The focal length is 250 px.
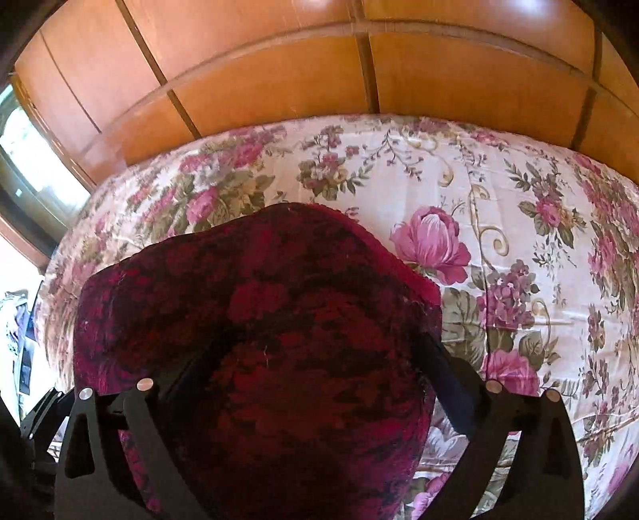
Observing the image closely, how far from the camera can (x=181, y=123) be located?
41.7 cm

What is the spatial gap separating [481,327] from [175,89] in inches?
23.18

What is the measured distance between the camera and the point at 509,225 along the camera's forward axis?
0.483 ft

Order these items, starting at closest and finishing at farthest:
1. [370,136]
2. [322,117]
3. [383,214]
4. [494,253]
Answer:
[494,253]
[383,214]
[370,136]
[322,117]

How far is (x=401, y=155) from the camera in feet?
0.666

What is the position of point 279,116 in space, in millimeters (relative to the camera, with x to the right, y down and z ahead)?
(-71, -270, 379)

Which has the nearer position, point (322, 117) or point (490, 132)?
point (490, 132)

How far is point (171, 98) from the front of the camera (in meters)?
0.358

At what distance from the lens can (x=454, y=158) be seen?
0.620ft

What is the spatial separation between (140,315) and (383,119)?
0.290 metres

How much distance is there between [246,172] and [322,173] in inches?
3.64

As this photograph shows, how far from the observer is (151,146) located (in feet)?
1.593

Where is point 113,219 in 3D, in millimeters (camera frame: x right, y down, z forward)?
(-366, -86, 322)

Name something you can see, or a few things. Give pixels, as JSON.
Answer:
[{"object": "garment", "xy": [280, 304]}]

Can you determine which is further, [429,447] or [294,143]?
[294,143]

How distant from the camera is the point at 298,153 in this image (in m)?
0.240

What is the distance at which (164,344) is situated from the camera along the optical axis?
101 mm

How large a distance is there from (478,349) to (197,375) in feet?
0.468
